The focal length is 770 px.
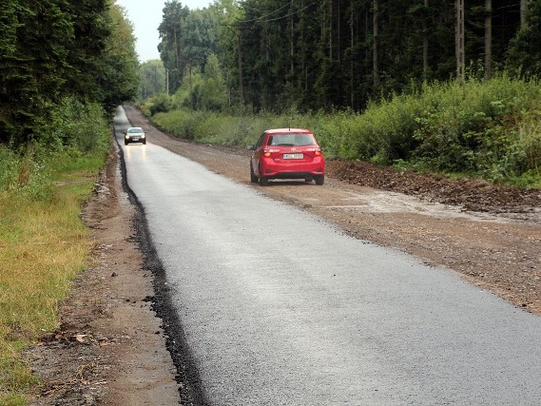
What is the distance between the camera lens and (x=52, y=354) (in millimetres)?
6630

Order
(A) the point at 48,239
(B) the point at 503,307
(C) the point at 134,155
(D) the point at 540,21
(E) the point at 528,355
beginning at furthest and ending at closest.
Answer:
1. (C) the point at 134,155
2. (D) the point at 540,21
3. (A) the point at 48,239
4. (B) the point at 503,307
5. (E) the point at 528,355

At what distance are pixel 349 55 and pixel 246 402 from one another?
221 feet

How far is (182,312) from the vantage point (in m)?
8.04

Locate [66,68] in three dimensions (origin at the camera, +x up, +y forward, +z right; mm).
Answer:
(4587, 26517, -6994)

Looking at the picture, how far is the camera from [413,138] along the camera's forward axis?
27.9 metres

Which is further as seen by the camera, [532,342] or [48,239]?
[48,239]

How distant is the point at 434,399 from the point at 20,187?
1420 cm

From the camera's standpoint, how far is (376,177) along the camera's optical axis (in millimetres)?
25461

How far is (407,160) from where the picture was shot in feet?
92.4

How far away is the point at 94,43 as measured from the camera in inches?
1459

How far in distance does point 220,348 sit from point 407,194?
1454cm

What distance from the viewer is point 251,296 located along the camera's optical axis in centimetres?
871

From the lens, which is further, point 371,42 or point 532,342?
point 371,42

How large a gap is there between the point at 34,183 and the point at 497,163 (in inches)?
492

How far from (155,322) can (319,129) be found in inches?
1407

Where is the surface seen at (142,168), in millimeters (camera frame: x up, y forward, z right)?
(1575, 35635, -5905)

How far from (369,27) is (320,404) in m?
72.6

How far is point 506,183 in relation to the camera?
66.8 ft

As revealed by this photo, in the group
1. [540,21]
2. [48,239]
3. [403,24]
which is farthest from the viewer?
[403,24]

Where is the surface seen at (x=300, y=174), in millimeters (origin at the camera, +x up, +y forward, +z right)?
(883, 23947, 942)

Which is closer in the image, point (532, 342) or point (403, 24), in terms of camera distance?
point (532, 342)

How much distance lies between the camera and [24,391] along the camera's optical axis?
5575mm
